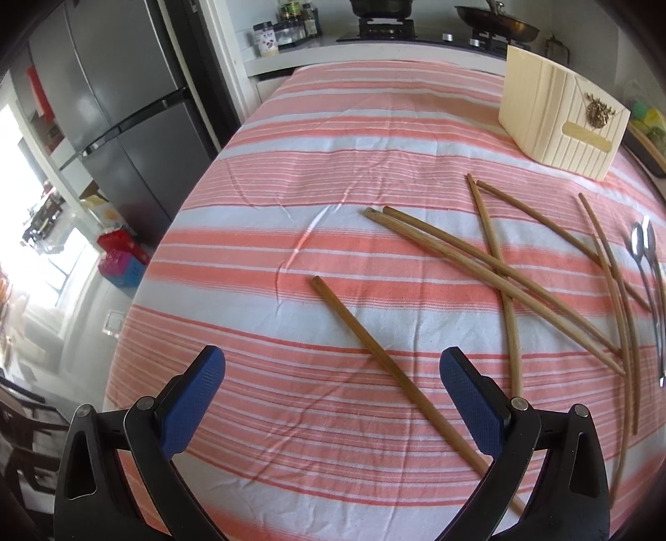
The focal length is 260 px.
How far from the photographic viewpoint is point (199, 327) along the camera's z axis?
153 mm

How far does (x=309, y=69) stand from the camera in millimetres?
490

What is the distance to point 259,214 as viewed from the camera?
0.203 m

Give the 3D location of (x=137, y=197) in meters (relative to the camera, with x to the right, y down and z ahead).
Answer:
(-0.941, -0.377, 0.945)

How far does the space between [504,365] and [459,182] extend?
6.12 inches

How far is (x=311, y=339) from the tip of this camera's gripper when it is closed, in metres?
0.016

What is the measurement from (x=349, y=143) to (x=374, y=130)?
39 millimetres

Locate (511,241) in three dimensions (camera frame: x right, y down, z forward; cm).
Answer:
(13.5, -2.5, 15.7)

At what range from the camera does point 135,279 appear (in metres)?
1.180

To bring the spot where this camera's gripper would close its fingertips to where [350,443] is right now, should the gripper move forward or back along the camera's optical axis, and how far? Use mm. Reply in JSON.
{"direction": "back", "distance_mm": 23}

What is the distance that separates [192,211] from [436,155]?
9.74 inches

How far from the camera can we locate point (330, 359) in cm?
13.4

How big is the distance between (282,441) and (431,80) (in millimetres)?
574

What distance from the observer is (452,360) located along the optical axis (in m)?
0.096

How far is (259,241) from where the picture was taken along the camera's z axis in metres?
0.186

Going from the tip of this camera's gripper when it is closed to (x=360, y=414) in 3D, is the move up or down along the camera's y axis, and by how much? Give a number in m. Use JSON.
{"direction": "down", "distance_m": 0.035}

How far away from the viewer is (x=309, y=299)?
0.155m

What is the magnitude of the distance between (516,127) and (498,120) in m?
0.061

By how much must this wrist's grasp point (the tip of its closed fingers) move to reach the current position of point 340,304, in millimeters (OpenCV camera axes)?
(6, -18, 20)

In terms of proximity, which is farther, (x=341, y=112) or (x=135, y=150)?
(x=135, y=150)

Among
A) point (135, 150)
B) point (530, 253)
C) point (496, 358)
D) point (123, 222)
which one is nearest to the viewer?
point (496, 358)

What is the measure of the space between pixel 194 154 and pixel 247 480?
3.059 ft

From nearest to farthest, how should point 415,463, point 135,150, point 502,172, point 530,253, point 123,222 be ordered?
point 415,463 < point 530,253 < point 502,172 < point 135,150 < point 123,222

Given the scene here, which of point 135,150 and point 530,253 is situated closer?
point 530,253

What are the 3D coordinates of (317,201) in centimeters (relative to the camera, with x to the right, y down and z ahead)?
(-1.1, -5.9, 20.1)

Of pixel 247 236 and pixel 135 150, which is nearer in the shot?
pixel 247 236

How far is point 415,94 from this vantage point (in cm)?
31.5
